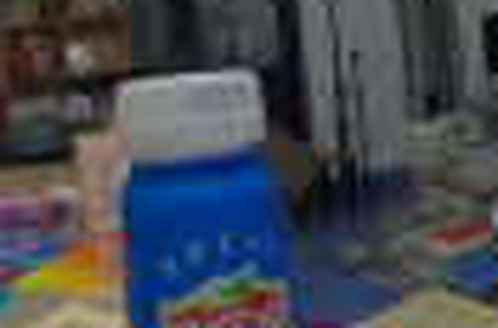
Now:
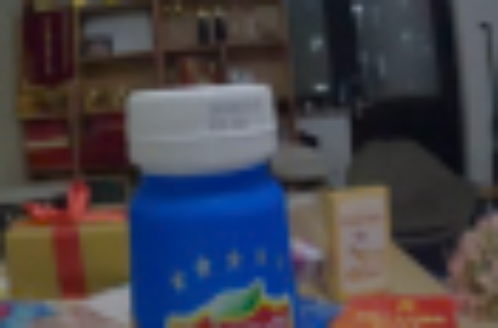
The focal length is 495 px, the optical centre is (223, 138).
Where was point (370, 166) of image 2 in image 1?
hidden
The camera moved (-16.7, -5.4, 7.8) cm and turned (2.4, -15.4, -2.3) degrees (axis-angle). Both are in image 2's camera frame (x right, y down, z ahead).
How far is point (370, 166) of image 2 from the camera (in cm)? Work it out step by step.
In image 1: hidden, so can't triangulate
Depth ≈ 285.5 cm
